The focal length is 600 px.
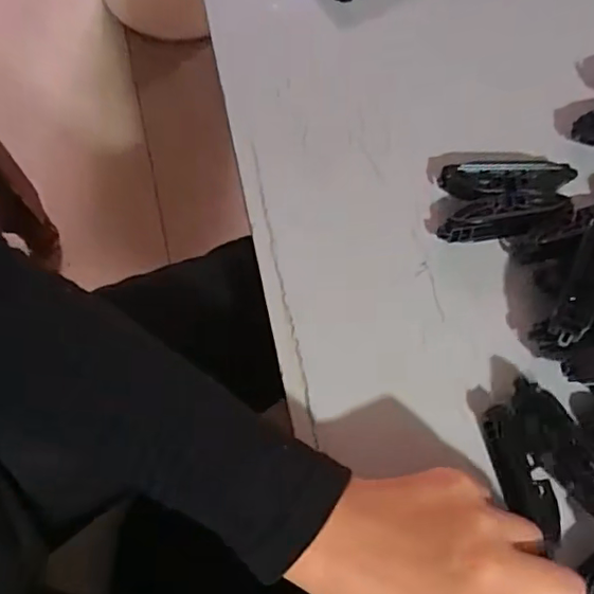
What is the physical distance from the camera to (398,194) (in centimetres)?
37.8

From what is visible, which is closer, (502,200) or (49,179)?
(502,200)

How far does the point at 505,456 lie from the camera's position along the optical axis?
0.30 meters

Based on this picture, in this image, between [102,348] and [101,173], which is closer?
[102,348]

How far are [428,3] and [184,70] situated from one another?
755mm

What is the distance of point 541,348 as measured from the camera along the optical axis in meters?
0.32

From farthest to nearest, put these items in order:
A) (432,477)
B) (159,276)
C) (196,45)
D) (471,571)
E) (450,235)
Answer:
(196,45), (159,276), (450,235), (432,477), (471,571)

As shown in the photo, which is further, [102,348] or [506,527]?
[102,348]

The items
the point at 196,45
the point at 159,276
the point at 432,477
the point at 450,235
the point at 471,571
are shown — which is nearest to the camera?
the point at 471,571

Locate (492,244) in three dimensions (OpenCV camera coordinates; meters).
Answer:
(0.117, -0.029, 0.358)

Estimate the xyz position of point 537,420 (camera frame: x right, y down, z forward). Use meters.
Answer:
(0.123, 0.064, 0.294)

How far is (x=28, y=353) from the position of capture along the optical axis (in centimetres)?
27.3

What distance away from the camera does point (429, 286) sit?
35.2 centimetres

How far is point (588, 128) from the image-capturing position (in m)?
0.39

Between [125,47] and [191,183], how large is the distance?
34.6cm

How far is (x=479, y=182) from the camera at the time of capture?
14.46 inches

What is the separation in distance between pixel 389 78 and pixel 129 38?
0.97 m

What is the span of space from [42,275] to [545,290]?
10.41 inches

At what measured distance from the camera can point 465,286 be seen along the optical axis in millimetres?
349

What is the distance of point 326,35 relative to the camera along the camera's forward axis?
43.5cm

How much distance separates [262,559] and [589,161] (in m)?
0.32

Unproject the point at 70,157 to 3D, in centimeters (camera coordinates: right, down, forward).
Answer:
(-43.8, -26.0, 122.8)

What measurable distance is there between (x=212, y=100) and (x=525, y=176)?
813mm
